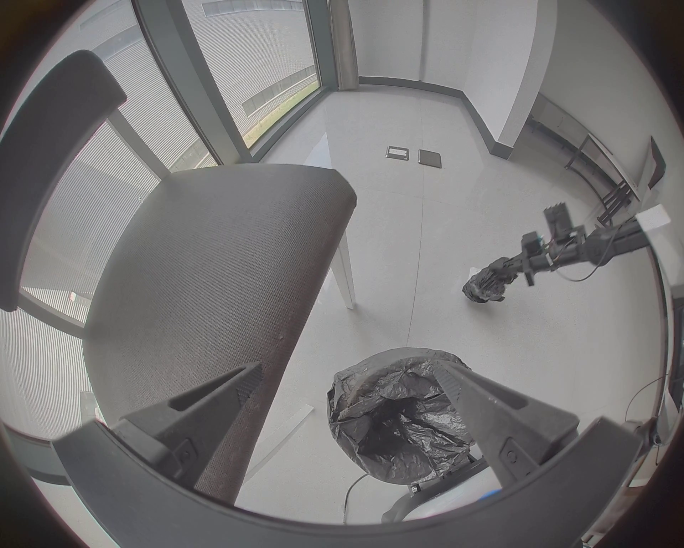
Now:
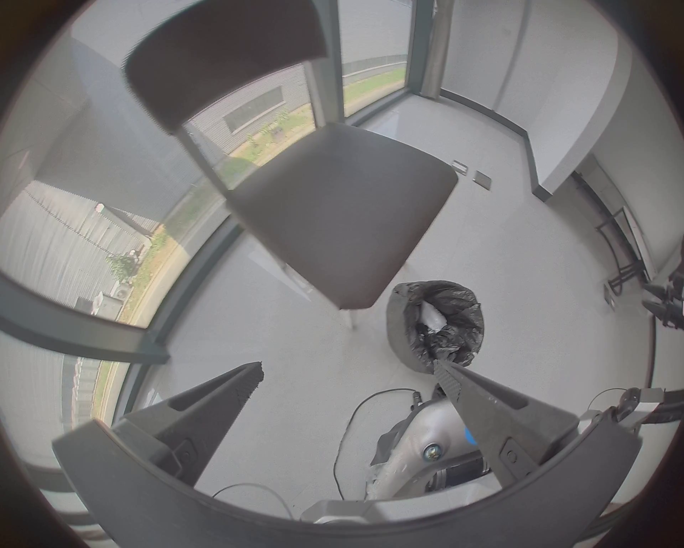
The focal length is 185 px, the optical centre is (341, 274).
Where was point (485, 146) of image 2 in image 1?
[422, 120]
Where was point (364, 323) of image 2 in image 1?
[324, 402]
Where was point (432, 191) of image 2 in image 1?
[271, 272]
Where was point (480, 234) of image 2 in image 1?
[446, 230]
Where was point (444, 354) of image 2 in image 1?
[421, 461]
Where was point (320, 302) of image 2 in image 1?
hidden
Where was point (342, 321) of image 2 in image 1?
[297, 406]
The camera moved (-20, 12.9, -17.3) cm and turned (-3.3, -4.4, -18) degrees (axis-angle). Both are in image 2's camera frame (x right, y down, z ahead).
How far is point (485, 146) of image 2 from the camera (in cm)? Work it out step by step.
Same point in image 1: (422, 120)
Lens distortion: too large to triangulate
Depth ≈ 105.4 cm
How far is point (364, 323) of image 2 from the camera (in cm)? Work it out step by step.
Same point in image 1: (324, 402)
Lens distortion: too large to triangulate
Depth ≈ 65.3 cm
